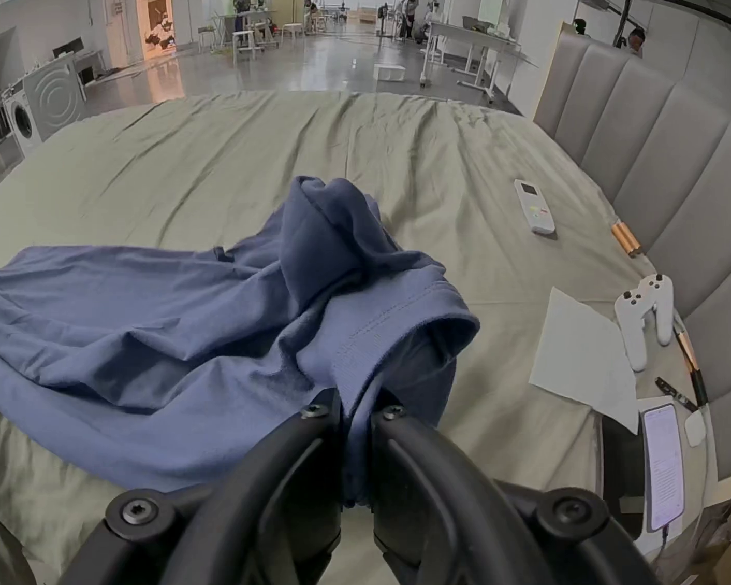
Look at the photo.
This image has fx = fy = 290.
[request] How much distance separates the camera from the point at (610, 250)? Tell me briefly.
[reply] The scene depth at the point at (610, 250) is 16.2 inches.
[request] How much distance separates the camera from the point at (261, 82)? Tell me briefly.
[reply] The scene depth at the point at (261, 82) is 95.5 inches.
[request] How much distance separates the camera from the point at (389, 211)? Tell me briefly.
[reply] The scene depth at the point at (389, 211) is 15.8 inches.
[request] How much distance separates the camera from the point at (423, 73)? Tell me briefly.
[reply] The scene depth at the point at (423, 73) is 100.3 inches.
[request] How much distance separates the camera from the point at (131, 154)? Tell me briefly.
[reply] The scene depth at the point at (131, 154) is 18.7 inches.
